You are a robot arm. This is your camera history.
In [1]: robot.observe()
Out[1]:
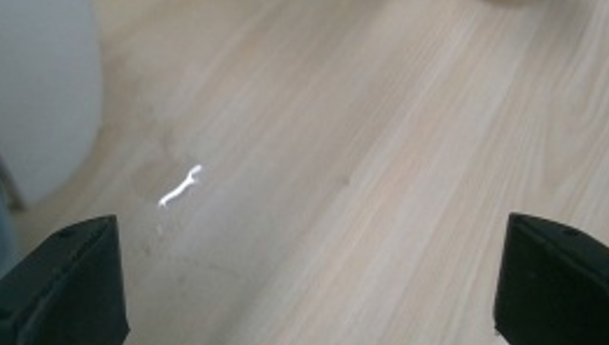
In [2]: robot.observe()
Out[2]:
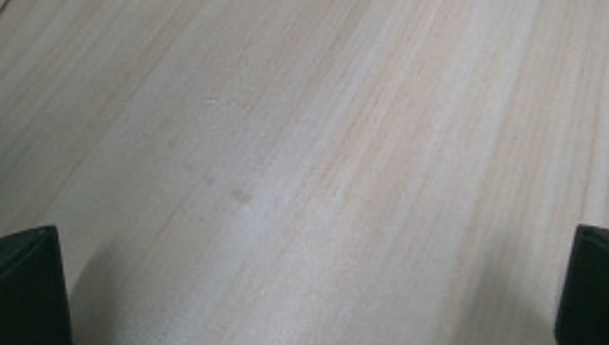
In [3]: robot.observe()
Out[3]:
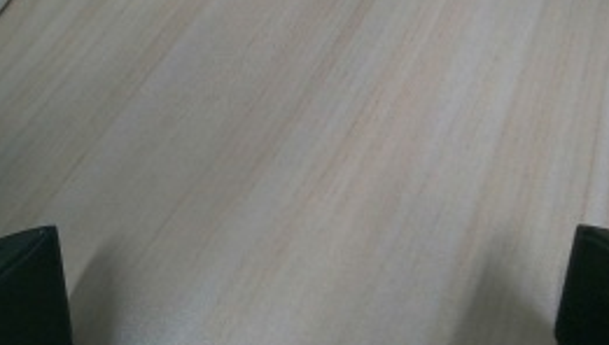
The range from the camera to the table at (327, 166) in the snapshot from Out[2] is one hundred sixteen millimetres.
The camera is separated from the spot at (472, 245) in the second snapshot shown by one hundred eight millimetres.
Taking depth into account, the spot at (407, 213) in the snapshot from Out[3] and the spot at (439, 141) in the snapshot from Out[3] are twenty-one millimetres apart.
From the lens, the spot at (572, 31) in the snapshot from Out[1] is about three hundred four millimetres away.
